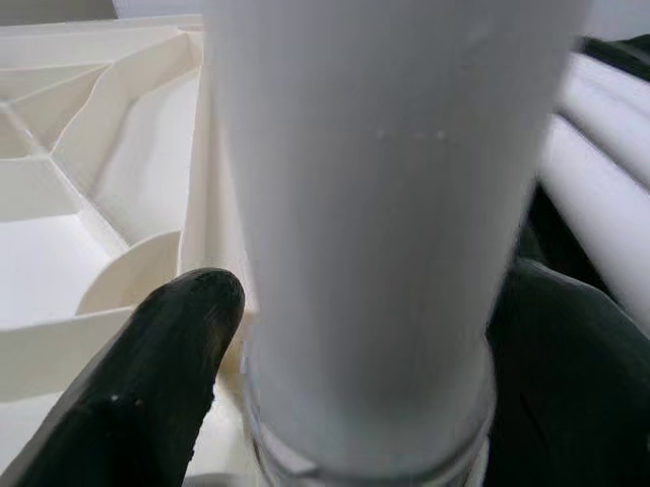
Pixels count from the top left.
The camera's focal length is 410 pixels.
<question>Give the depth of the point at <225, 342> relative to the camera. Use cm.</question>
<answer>7.7 cm, roughly.</answer>
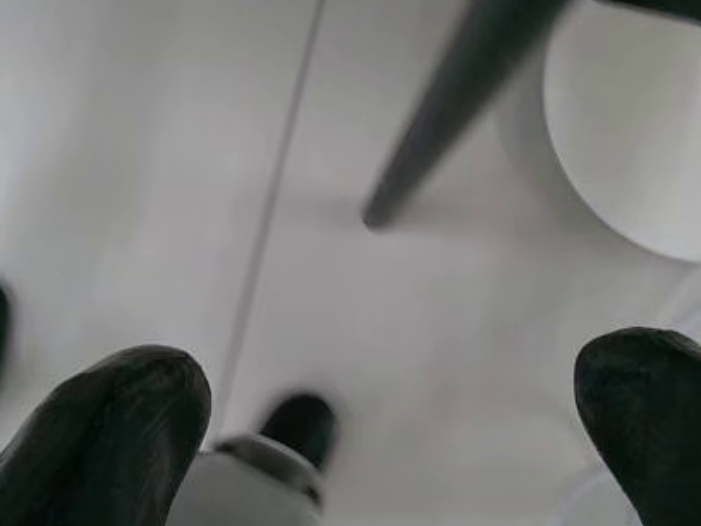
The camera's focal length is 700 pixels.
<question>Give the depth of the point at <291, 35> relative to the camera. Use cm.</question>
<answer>65.9 cm, roughly.</answer>
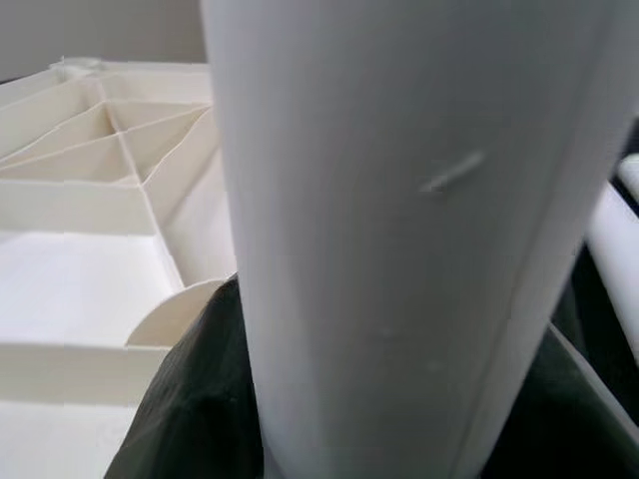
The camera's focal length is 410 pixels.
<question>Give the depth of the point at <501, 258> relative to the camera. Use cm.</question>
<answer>5.2 cm, roughly.</answer>
